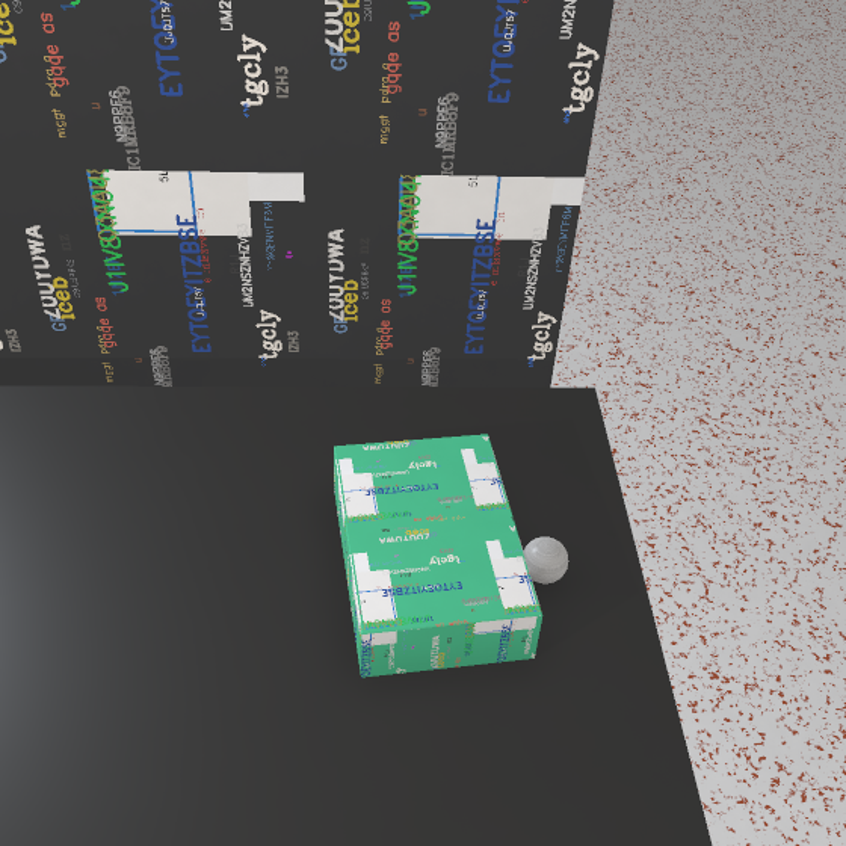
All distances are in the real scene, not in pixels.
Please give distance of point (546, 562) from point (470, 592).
0.096m
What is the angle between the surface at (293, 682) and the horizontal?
0 deg
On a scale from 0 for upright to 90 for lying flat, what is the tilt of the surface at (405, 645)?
0 deg
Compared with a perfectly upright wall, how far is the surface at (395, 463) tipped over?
90 deg
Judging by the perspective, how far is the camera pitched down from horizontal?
42 deg
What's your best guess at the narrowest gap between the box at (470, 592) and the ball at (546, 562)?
0.008m
